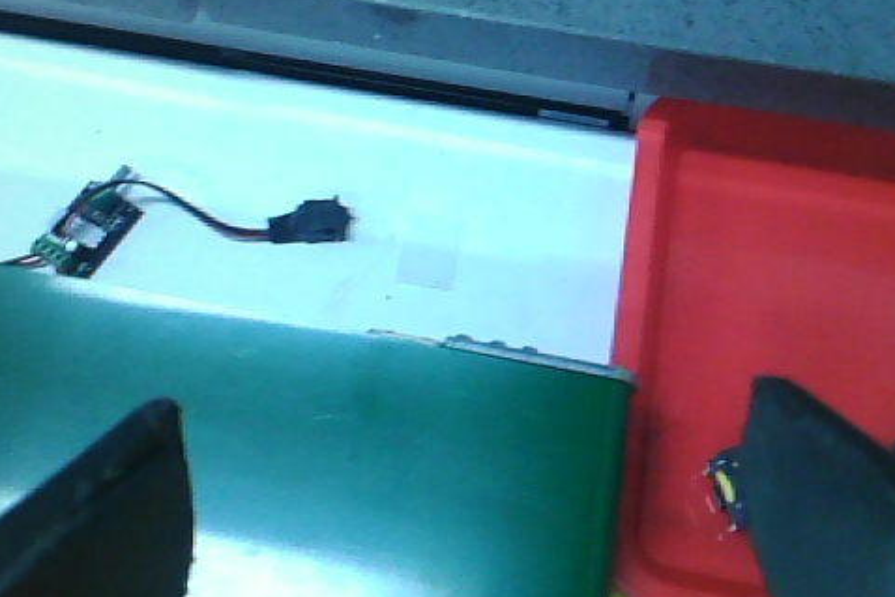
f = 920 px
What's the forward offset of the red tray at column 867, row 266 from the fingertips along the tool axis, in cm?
About 32.6 cm.
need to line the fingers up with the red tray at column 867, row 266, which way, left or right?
Right, that's it.
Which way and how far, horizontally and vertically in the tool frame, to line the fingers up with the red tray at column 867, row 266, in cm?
You'd move 19.9 cm to the right and 11.8 cm down.
